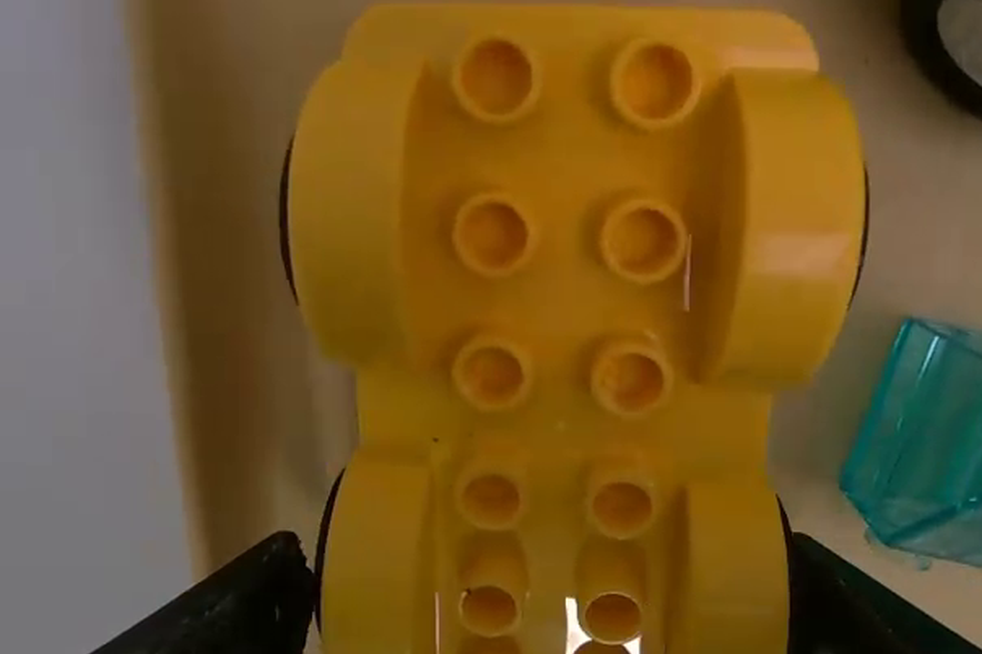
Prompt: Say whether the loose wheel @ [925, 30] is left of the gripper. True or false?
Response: false

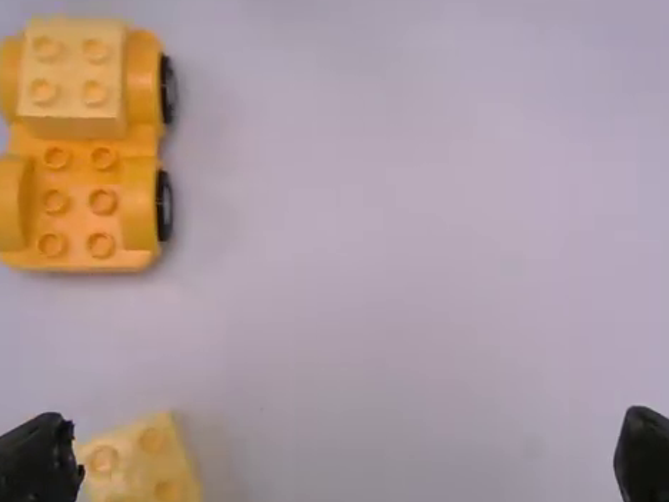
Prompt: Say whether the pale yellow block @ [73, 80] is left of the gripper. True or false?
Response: true

